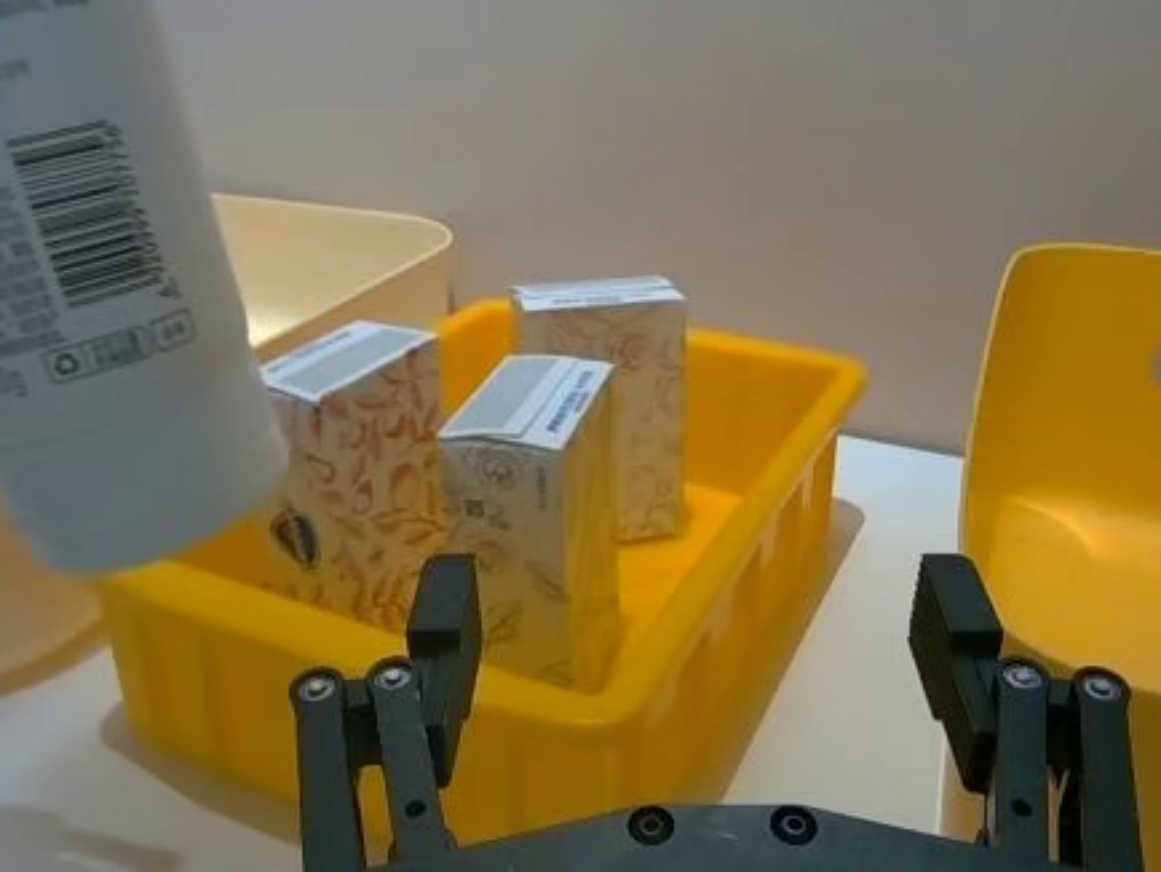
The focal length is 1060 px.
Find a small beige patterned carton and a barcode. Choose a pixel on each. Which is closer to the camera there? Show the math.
Small beige patterned carton: pixel (627, 319), depth ≈ 38.4 cm
Barcode: pixel (76, 177), depth ≈ 15.6 cm
Depths: 15.6 < 38.4
Closer to the camera: barcode
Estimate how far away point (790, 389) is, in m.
0.429
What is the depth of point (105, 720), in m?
0.323
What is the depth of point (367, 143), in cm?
58.4
